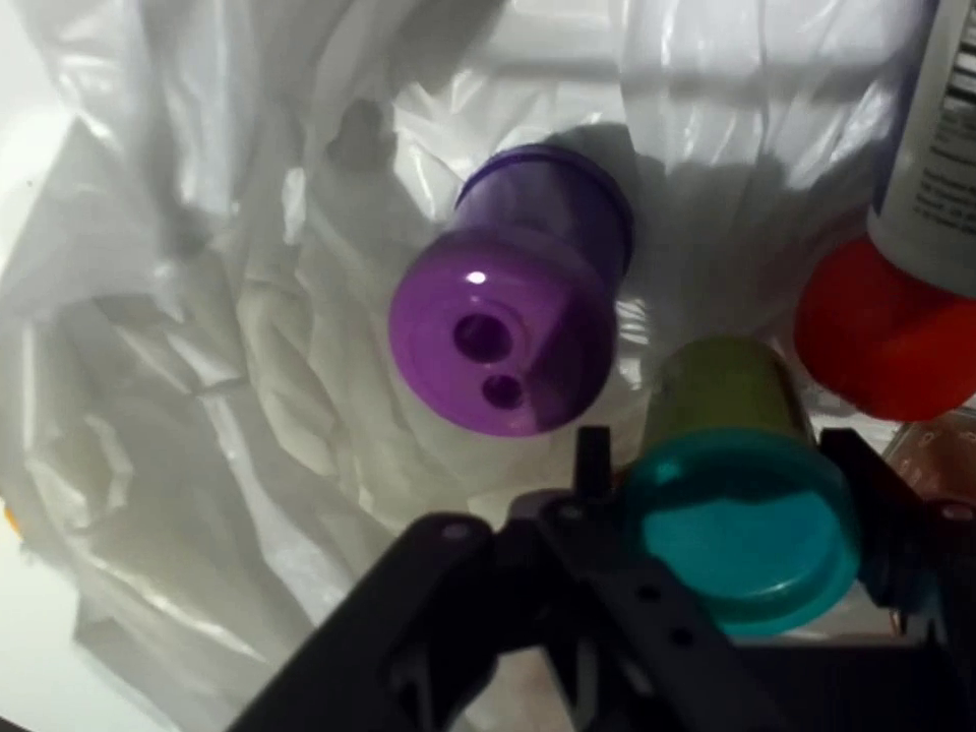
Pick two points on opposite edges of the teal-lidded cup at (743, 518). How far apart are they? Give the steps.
Physical size ≈ 6.4 cm
Opposite edges: (663, 366), (799, 624)
Size in pixels = √((799 - 663)² + (624 - 366)²) = 292 px
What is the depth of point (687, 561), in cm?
15.0
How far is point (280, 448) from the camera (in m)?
0.144
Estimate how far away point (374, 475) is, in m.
0.207
